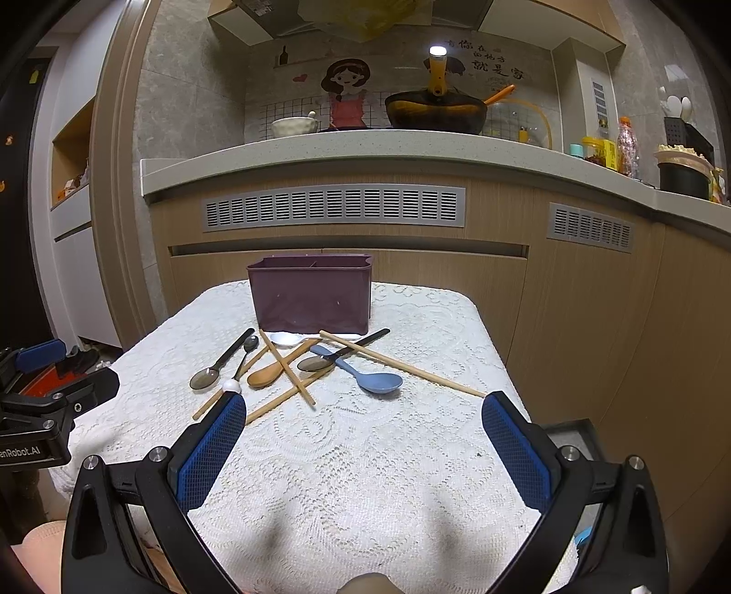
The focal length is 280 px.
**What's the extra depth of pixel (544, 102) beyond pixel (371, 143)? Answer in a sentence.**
The difference in camera distance, pixel (544, 102) minus pixel (371, 143), is 286 mm.

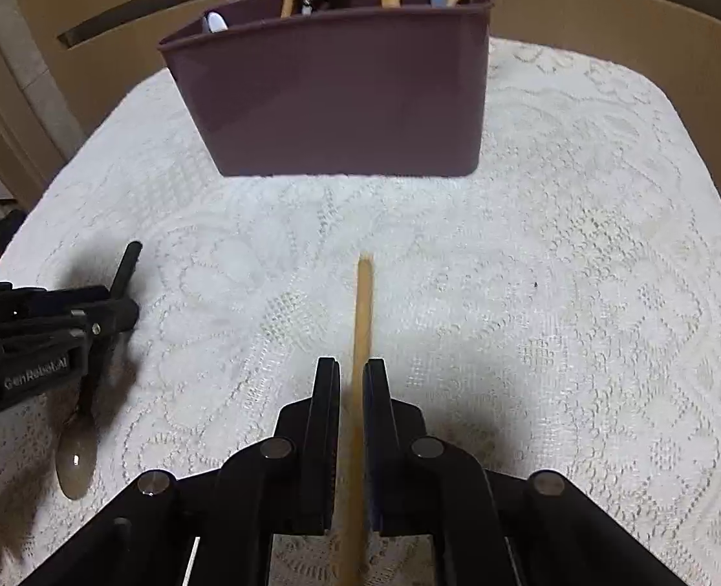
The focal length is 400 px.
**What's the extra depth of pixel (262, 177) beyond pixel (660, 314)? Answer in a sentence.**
The difference in camera distance, pixel (262, 177) minus pixel (660, 314), is 93 mm.

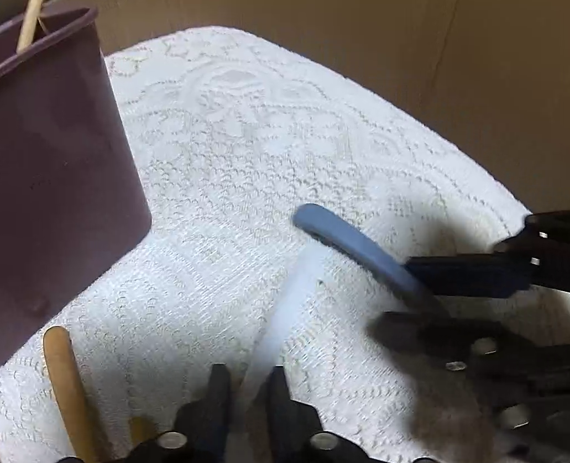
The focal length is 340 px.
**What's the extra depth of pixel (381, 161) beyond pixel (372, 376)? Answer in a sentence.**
The difference in camera distance, pixel (381, 161) minus pixel (372, 376), is 70 mm.

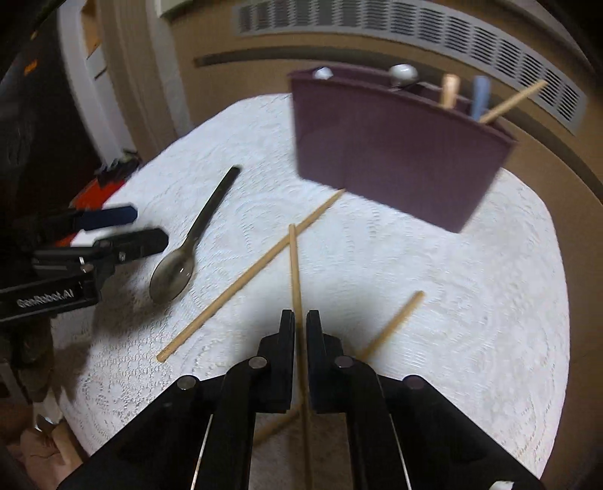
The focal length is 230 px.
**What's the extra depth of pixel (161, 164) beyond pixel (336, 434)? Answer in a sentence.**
The difference in camera distance, pixel (161, 164) minus pixel (336, 434), is 159 mm.

